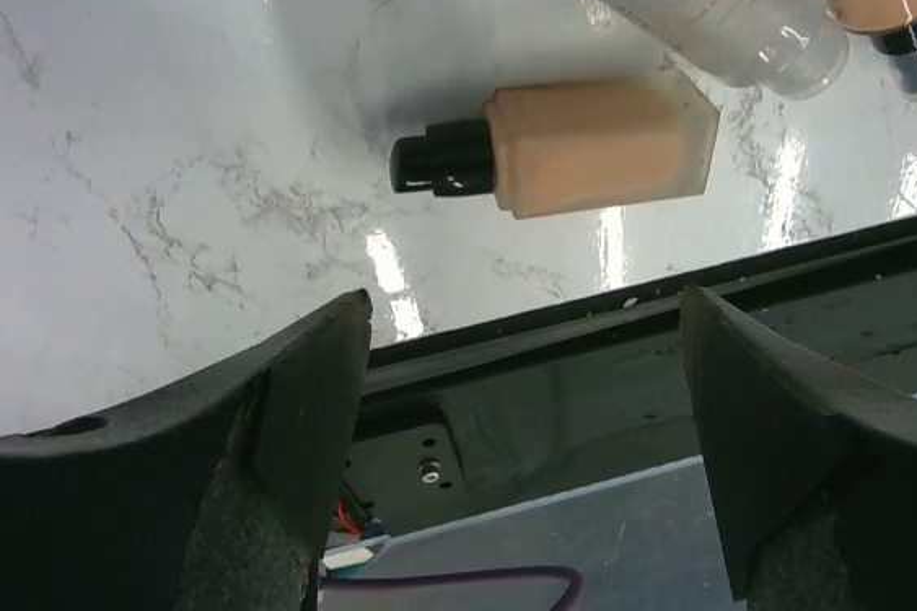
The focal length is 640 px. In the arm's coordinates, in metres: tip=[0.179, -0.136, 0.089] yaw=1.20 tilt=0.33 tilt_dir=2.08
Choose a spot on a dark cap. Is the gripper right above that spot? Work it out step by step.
Dark cap: pixel (450, 162)
Going straight down, the gripper lands at: (486, 177)
Gap right in the picture: about -0.010 m
Gap up in the picture: about 0.005 m
Picture right, in the arm's axes = (cos(yaw), sin(yaw)) = (cos(1.20), sin(1.20)) = (0.362, 0.932)
Picture up, in the arm's axes = (-sin(yaw), cos(yaw)) = (-0.932, 0.362)
Move = gap right * picture right + gap up * picture up = -0.010 * (0.362, 0.932) + 0.005 * (-0.932, 0.362) = (-0.008, -0.008) m
Goal = tip + move = (0.179, -0.136) + (-0.008, -0.008) = (0.171, -0.144) m
Length of the move = sqrt((-0.008)^2 + (-0.008)^2) = 0.011 m
Lined up (within 0.02 m)? 0.011 < 0.02, so yes
